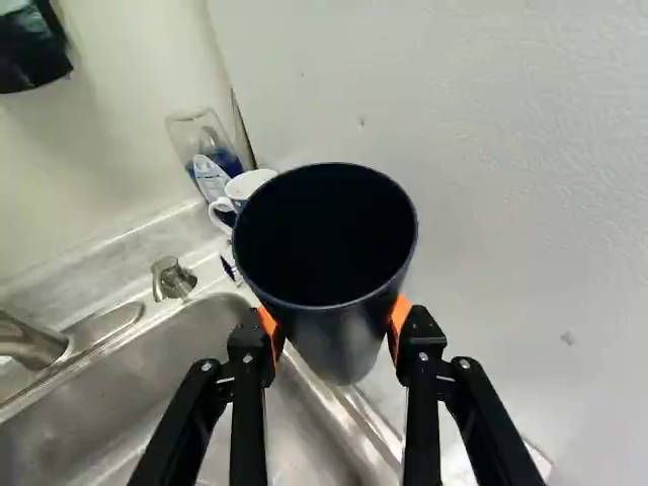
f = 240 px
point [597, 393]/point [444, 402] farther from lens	point [597, 393]
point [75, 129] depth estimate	32.4 cm
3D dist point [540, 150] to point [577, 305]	10.0 cm
